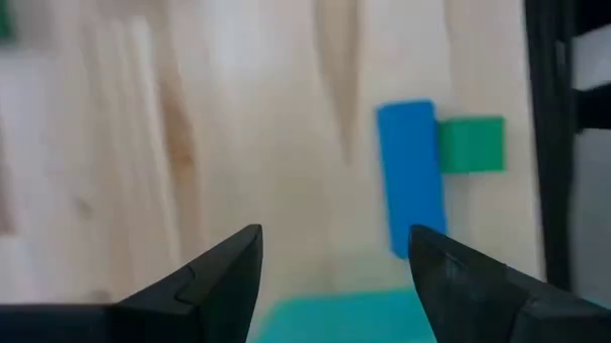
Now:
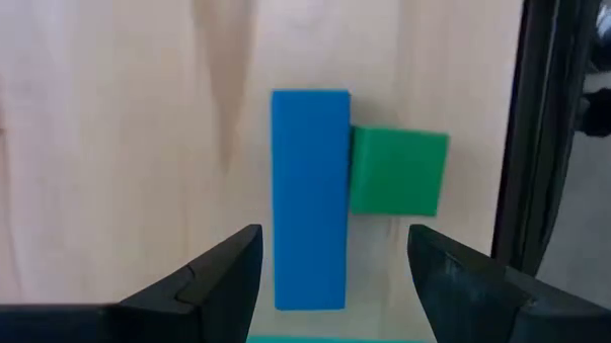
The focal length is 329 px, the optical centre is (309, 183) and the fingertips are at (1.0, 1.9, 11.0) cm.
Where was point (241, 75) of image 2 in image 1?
[354, 101]
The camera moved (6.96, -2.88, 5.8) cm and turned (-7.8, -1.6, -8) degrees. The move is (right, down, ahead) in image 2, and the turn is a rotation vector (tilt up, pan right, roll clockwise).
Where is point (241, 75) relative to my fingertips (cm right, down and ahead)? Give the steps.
Match in image 1: (354, 101)
Lens distortion: small
With the camera's turn undone = (354, 101) rotated by (7.8, 1.6, 8) degrees = (380, 59)
Shift in x = 380 - 241 = 139 px
Pixels from centre = 380 - 309 = 71 px
Depth = (focal length * move right - pixels from centre * move ahead) / shift = (329 * 6.96 - 71 * 5.8) / 139 = (2289.84 - 411.8) / 139 = 1878.04 / 139 = 13.5 cm
Right of the camera = (x - centre x) * depth / focal length = (241 - 309) * 13.5 / 329 = -2.8 cm
Down from the camera = (y - centre y) * depth / focal length = (75 - 183) * 13.5 / 329 = -4.4 cm
Offset = (right, down, depth) - fingertips = (-2.8, -4.4, 13.5) - (1.0, 1.9, 11.0) = (-3.8, -6.3, 2.5) cm
Would the fingertips close on that exact spot? no
